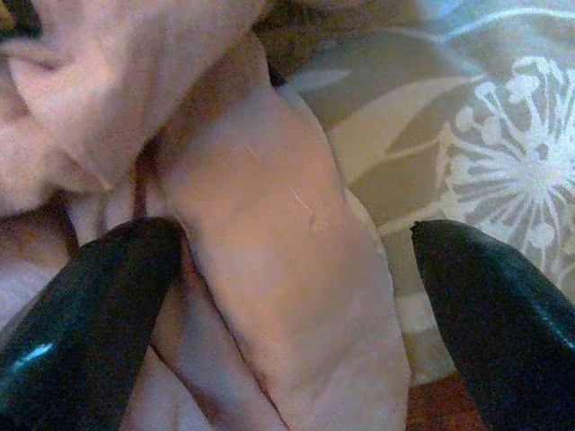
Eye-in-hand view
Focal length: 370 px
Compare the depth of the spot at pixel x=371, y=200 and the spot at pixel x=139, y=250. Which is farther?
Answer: The spot at pixel x=371, y=200.
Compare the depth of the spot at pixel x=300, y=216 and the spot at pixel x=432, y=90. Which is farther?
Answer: The spot at pixel x=432, y=90.
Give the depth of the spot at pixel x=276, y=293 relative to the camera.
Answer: 9.7 centimeters.
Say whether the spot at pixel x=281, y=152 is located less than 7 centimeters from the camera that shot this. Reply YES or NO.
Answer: NO.
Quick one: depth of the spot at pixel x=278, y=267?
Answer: 9.8 centimeters.
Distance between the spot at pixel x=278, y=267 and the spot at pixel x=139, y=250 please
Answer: 3.7 centimeters.
